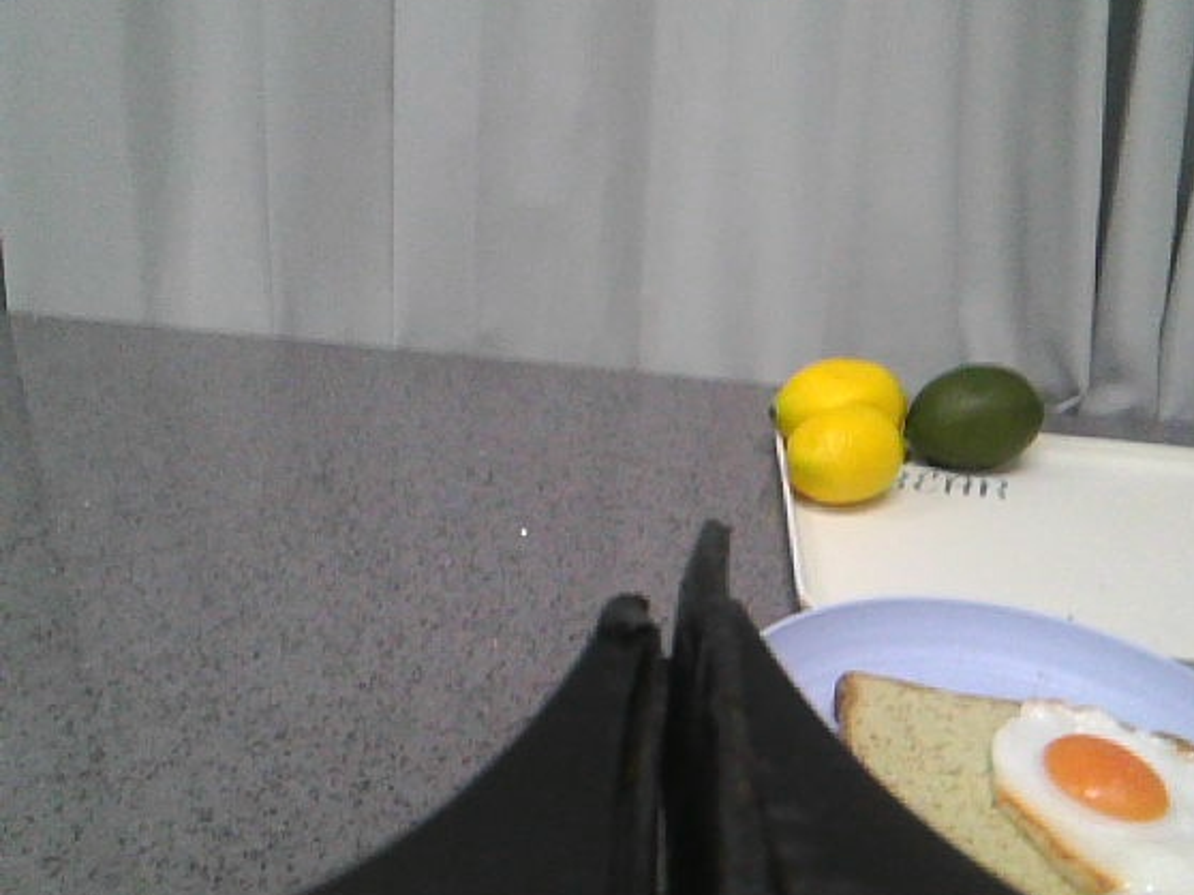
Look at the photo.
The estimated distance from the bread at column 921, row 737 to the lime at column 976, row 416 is 302 mm.
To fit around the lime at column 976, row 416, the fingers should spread 83 mm.
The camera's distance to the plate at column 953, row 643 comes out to 454 mm.
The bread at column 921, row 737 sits 379 mm from the camera.
